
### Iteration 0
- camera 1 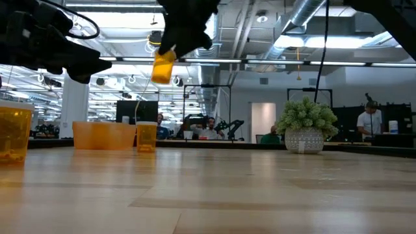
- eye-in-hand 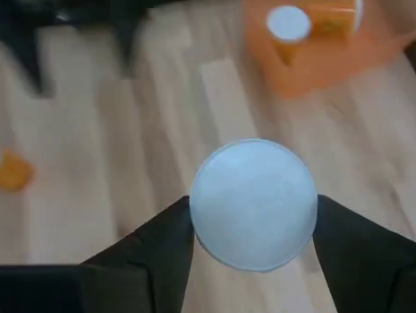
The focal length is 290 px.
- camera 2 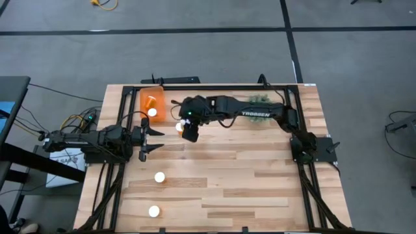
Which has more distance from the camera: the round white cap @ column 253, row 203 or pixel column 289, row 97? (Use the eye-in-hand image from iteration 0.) pixel column 289, row 97

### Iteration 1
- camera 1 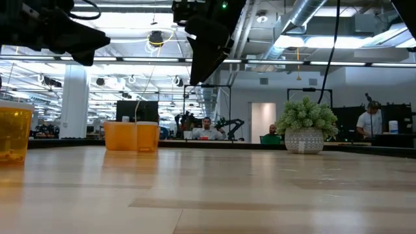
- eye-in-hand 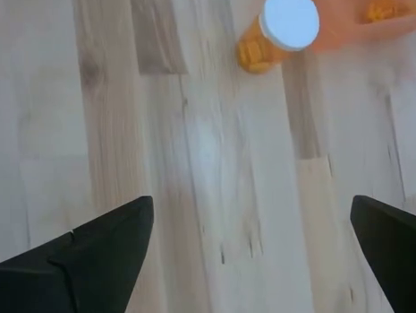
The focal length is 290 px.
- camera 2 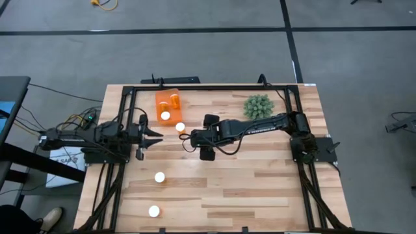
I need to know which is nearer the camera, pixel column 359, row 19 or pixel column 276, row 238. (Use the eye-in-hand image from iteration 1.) pixel column 276, row 238
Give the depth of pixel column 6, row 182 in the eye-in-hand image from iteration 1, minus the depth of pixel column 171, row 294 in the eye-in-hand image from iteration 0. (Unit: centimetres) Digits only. 13.2
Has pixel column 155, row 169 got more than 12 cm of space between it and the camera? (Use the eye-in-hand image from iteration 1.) yes
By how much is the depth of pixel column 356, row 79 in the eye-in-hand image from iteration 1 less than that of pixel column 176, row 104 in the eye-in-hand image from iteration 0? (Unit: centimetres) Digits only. 5.5
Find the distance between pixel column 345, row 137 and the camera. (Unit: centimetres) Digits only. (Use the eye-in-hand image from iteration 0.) 33.3
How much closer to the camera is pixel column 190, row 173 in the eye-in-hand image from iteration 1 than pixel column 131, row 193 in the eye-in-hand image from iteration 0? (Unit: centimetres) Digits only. 7.7
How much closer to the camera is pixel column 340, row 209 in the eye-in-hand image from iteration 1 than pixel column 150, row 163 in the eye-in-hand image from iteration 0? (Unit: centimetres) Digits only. 5.1
